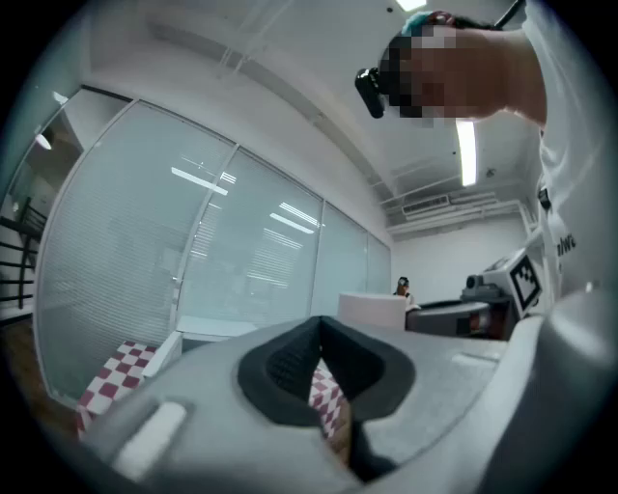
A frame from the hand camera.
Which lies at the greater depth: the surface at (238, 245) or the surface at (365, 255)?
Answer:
the surface at (365, 255)
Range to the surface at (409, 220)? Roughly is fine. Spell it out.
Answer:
two hundred ninety-six centimetres
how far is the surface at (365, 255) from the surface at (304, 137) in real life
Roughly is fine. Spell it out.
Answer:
two hundred fifteen centimetres
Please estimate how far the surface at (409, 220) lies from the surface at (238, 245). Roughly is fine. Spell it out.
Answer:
three hundred forty-seven centimetres
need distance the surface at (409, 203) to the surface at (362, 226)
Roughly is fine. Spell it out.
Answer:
one hundred fifty-two centimetres
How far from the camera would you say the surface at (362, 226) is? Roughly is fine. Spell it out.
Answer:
two hundred fifty-three centimetres
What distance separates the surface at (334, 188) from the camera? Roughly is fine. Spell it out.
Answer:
two hundred fifteen centimetres
